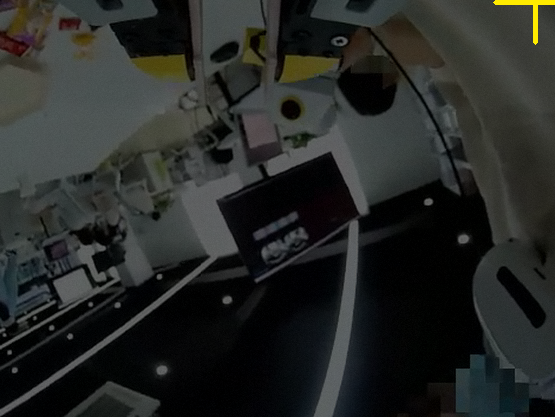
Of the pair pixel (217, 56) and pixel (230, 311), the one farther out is pixel (230, 311).
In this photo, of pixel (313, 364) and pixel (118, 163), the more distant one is pixel (118, 163).
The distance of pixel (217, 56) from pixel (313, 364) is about two hundred fifty centimetres.
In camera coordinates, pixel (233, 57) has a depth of sixty-five centimetres.
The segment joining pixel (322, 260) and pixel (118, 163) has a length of three hundred seventy-nine centimetres.
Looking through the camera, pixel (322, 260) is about four hundred twenty-two centimetres away.
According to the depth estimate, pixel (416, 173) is four hundred seventeen centimetres from the camera.
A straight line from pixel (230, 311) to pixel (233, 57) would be three hundred fifty-eight centimetres long.
